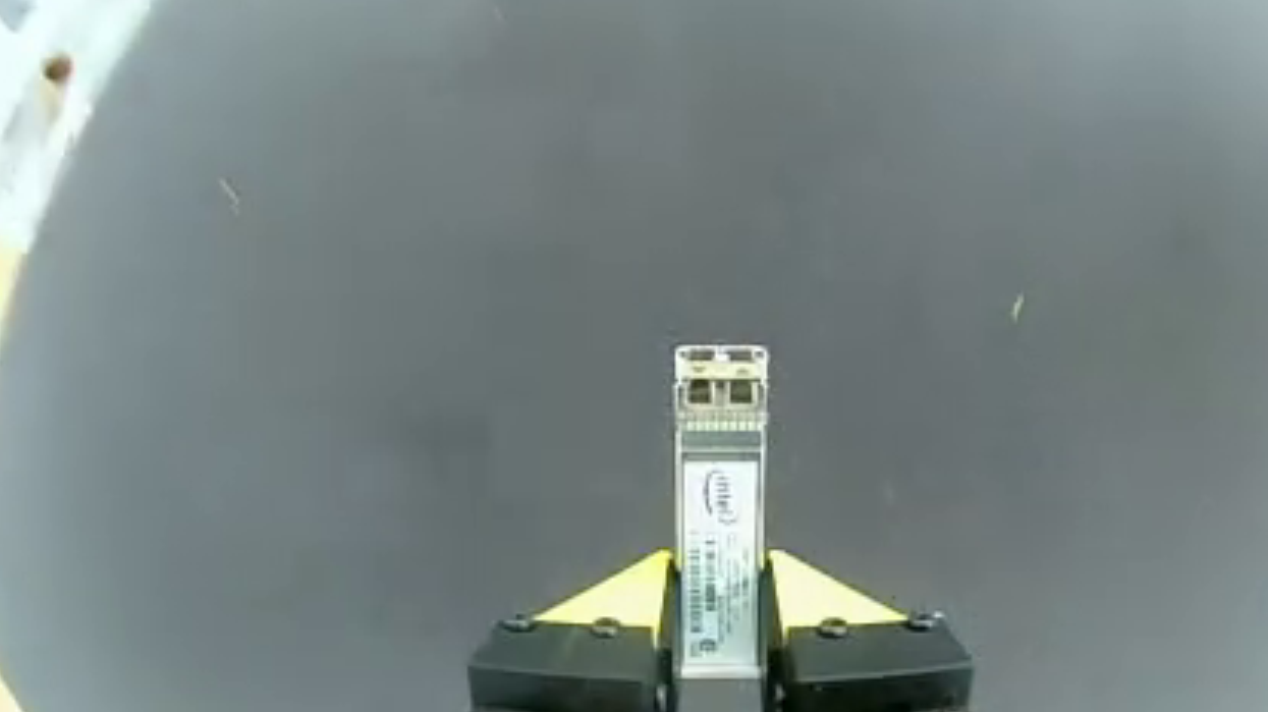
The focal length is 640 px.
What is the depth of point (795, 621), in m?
0.087
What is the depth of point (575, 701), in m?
0.070
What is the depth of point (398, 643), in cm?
15.3
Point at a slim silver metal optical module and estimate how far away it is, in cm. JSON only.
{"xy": [719, 377], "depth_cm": 10.4}
